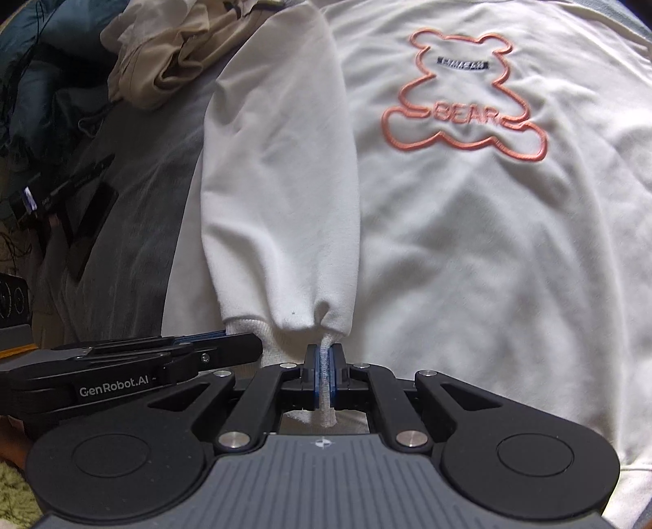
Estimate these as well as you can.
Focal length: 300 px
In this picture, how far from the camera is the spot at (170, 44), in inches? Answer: About 12.3 in.
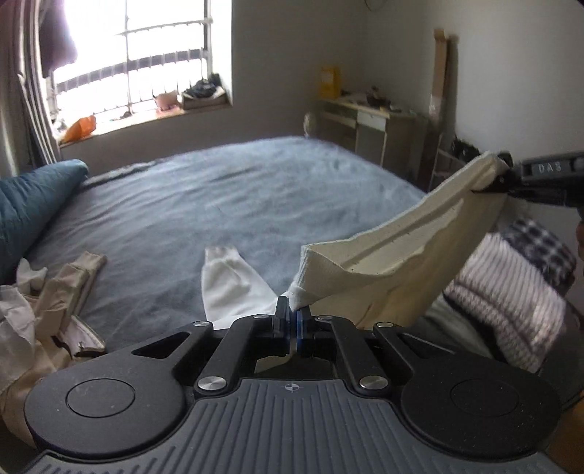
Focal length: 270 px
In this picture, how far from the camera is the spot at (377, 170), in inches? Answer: About 46.0 in.
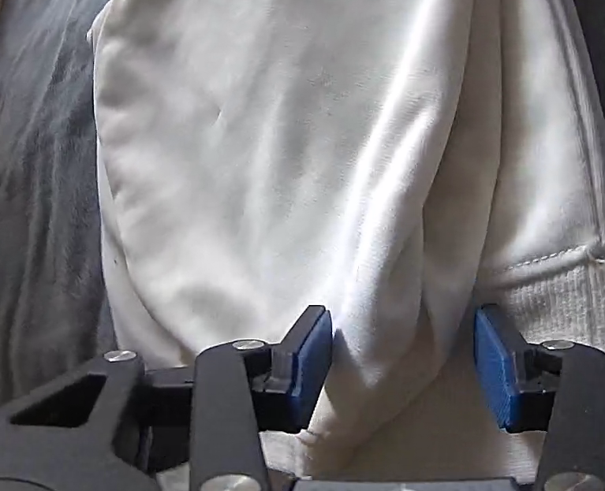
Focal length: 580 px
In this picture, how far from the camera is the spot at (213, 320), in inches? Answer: About 9.6 in.
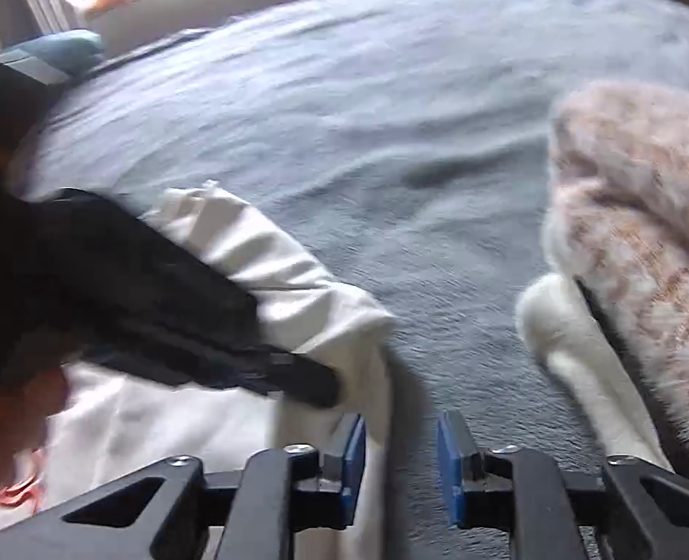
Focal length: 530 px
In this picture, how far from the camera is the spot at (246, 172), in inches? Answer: About 19.1 in.
